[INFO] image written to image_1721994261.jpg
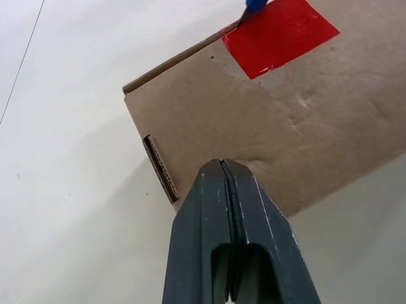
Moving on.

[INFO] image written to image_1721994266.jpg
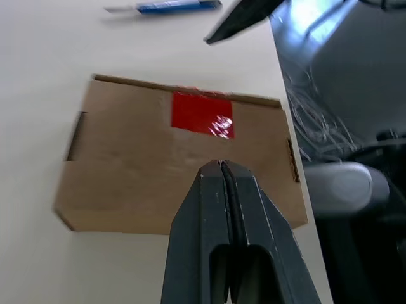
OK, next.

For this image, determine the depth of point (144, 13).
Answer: 0.293 m.
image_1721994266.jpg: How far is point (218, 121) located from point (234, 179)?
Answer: 0.093 m.
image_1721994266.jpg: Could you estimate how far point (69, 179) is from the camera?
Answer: 0.125 m.
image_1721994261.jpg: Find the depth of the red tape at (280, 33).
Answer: 0.122 m.
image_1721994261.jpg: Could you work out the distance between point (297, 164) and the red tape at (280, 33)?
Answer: 0.069 m.
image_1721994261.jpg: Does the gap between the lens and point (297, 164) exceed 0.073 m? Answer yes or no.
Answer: Yes.
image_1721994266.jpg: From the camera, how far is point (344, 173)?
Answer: 0.340 m.
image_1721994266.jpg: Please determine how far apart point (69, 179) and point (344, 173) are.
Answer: 0.341 m.
